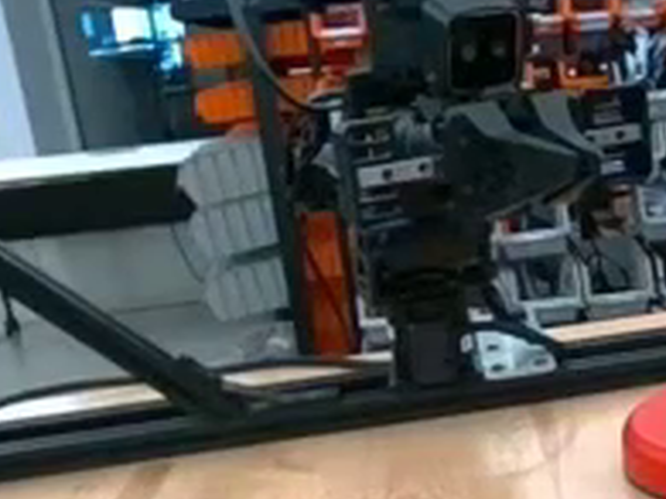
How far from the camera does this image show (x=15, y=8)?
17.068 feet

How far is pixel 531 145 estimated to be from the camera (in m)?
0.550

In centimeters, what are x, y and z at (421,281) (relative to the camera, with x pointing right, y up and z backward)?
(6.0, -2.1, -74.5)

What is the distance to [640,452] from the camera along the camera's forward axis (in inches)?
22.41

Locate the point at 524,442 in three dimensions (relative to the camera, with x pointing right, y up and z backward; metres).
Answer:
(0.115, -0.117, -0.668)

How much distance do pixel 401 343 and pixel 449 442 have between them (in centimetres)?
9.2

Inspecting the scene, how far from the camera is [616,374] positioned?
731 millimetres

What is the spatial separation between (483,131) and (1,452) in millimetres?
400

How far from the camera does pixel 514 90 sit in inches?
23.68

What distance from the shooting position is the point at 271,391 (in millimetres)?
804

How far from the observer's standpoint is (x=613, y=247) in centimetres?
236.5

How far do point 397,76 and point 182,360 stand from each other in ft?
0.802

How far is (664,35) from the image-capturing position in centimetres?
219.3

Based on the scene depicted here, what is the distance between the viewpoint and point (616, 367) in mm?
733

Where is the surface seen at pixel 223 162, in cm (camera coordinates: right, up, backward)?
(-23.4, 19.8, -276.1)
